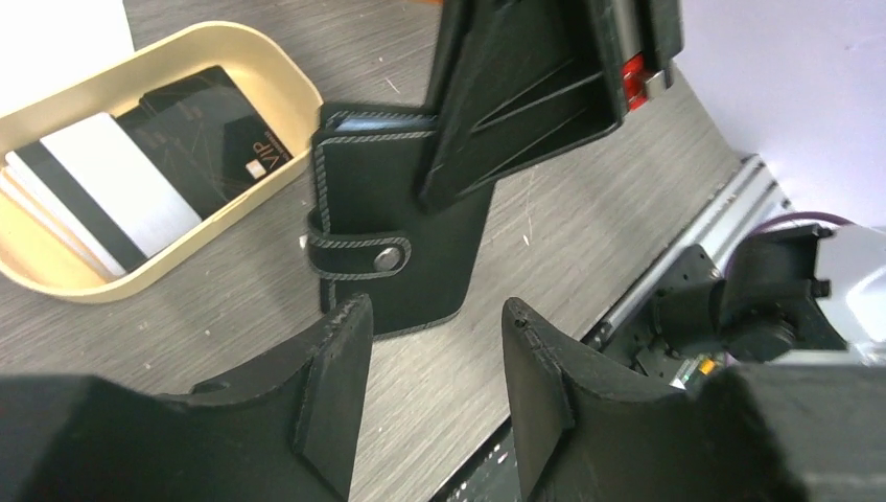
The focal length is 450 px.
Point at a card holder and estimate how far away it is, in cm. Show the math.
Pixel: (392, 251)
Edge pixels: (309, 215), (483, 226)
Apparent size = √((483 − 309)² + (226 − 215)²) = 174 px
Real size ≈ 7.5 cm
Distance from the camera = focal length × real size / apparent size = 450 × 7.5 / 174 = 19.4 cm
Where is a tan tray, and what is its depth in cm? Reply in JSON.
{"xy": [38, 261], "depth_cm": 23.8}
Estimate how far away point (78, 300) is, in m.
0.225
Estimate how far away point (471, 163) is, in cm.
17.2
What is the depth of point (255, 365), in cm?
9.1
